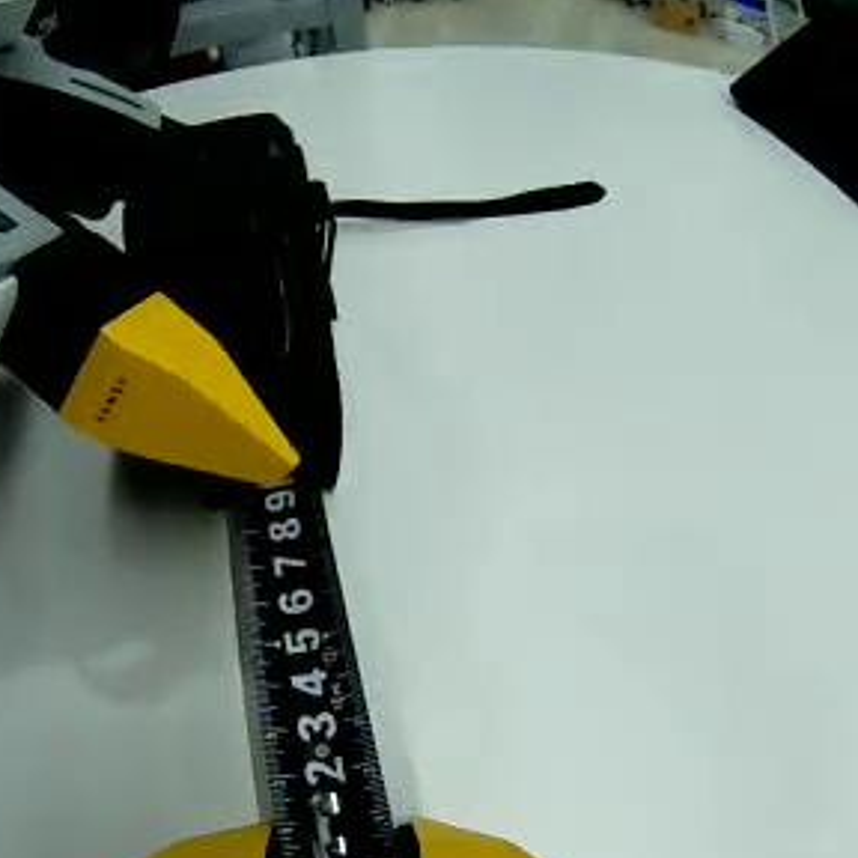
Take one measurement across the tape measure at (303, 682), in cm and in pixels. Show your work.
True size ≈ 2.3 cm
Endpoints: (248, 695), (359, 671)
Size in the image = √((359 - 248)² + (695 - 671)²) = 114 px
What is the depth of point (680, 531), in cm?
15.4
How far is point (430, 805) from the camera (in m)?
0.127
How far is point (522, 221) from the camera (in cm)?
24.5
